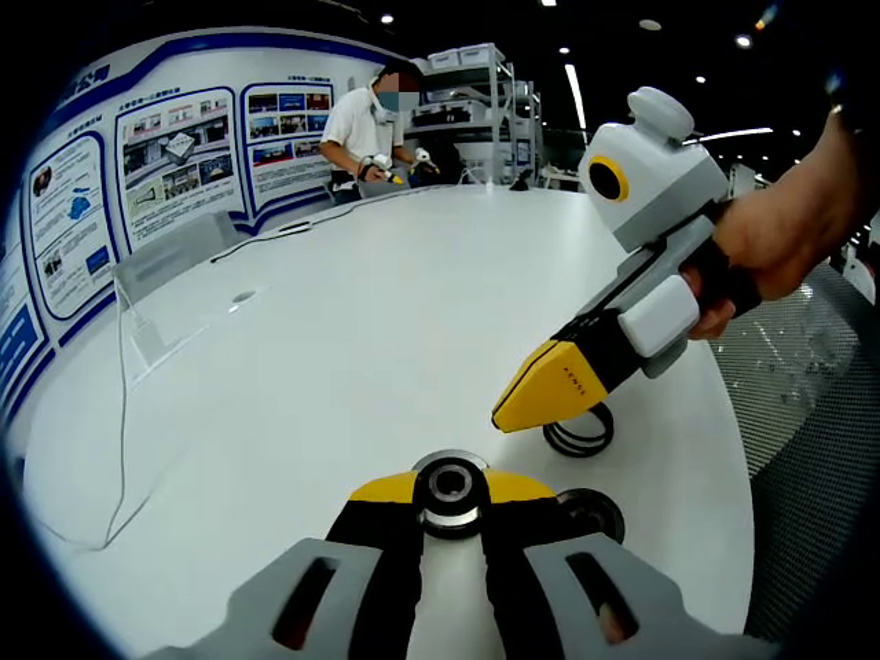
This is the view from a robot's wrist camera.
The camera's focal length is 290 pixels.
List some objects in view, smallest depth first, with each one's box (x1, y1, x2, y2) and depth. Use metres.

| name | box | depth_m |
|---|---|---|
| black ring | [422, 517, 481, 540] | 0.108 |
| black ring | [543, 403, 613, 458] | 0.151 |
| white storage box | [455, 143, 513, 183] | 2.306 |
| gray metal shelf | [516, 81, 543, 183] | 2.487 |
| white storage box | [516, 116, 535, 138] | 2.701 |

